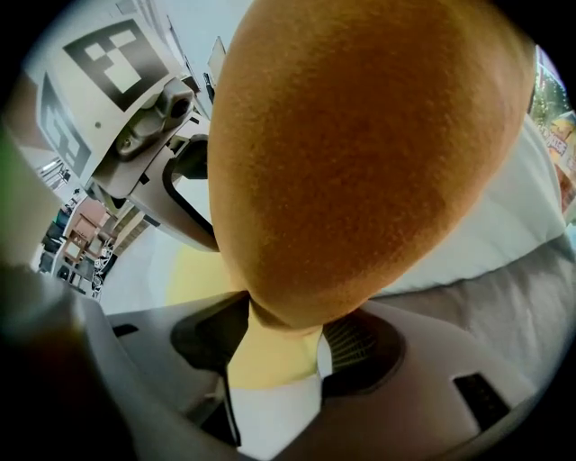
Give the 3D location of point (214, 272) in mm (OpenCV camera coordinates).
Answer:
(-145, 89, 247)

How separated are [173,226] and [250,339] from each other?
0.632 ft

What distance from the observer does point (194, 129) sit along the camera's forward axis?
9.8cm

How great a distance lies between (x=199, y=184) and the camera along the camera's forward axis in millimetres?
362

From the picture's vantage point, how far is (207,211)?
360 mm

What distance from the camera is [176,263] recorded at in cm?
30.4

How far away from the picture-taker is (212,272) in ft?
0.816

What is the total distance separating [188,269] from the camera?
27.3 cm

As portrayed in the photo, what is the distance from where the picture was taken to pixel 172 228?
85 mm

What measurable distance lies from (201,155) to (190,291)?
10.65 inches

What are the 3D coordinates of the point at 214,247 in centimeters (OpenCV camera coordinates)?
(-6.5, 1.7, 11.3)

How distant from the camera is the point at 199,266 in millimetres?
266

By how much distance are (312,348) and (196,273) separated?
0.879 ft

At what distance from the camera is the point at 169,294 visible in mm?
264

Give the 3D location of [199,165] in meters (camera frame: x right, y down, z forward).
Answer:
(-0.093, -0.067, 0.122)
